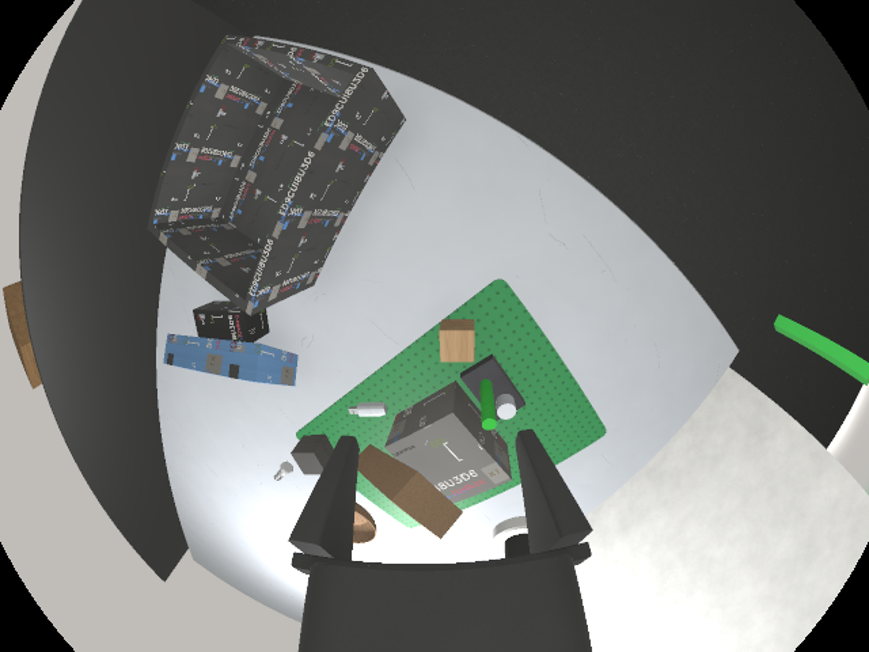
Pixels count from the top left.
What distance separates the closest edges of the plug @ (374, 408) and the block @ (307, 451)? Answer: 2.5 inches
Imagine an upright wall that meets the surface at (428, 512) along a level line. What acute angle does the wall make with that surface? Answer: 44 degrees
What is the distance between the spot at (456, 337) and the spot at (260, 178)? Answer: 10.3 inches
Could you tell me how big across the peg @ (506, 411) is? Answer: 0.8 inches
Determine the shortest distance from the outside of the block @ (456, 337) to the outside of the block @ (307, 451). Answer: 7.9 inches
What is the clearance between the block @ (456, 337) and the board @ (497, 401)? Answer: 0.6 inches
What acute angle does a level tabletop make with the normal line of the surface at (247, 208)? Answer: 90 degrees
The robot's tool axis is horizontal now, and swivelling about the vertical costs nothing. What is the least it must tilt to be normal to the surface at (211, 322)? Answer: 90 degrees
